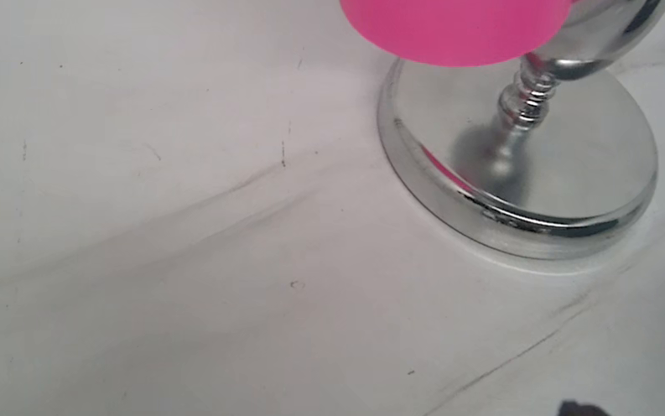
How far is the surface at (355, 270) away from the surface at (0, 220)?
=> 16.3 cm
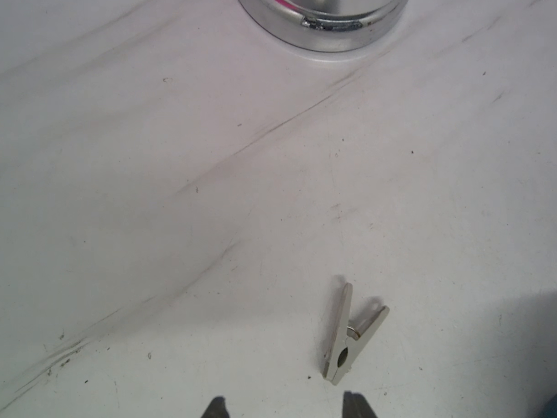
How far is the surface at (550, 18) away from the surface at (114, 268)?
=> 38.9 cm
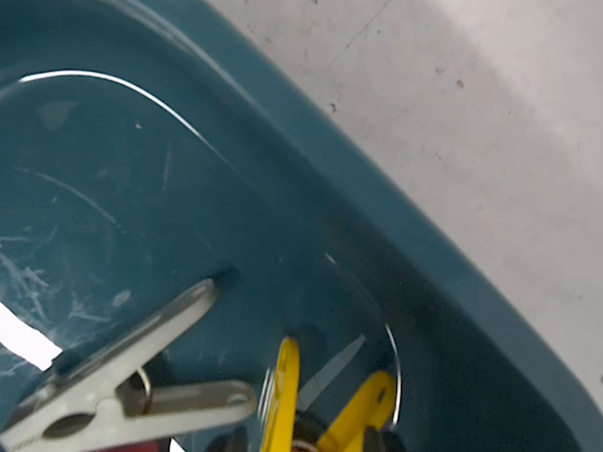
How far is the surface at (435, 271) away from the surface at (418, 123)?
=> 7.0 cm
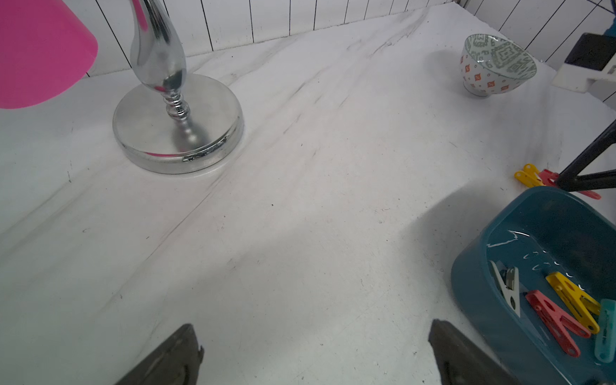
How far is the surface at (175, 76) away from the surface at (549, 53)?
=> 78.8 cm
